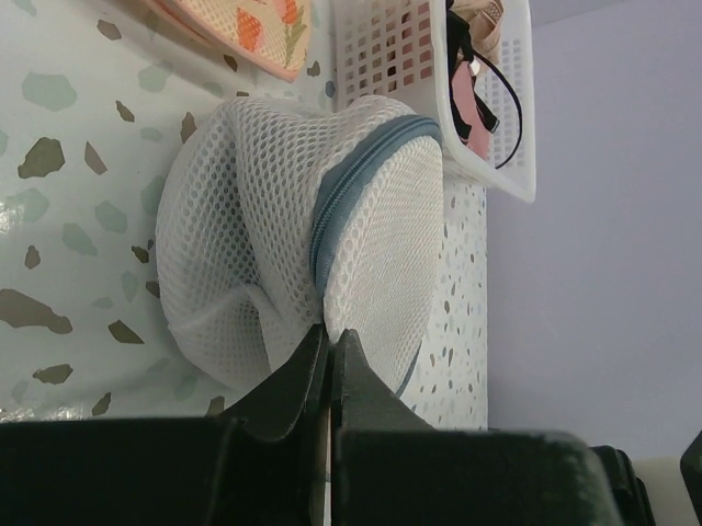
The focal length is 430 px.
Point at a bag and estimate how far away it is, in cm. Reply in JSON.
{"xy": [301, 218], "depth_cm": 13.6}
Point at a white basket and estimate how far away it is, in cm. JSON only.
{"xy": [391, 41], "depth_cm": 29.5}
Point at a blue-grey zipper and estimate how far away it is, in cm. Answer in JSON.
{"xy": [386, 139], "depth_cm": 15.2}
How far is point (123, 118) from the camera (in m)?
0.193
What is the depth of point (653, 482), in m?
0.207
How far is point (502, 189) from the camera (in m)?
0.397
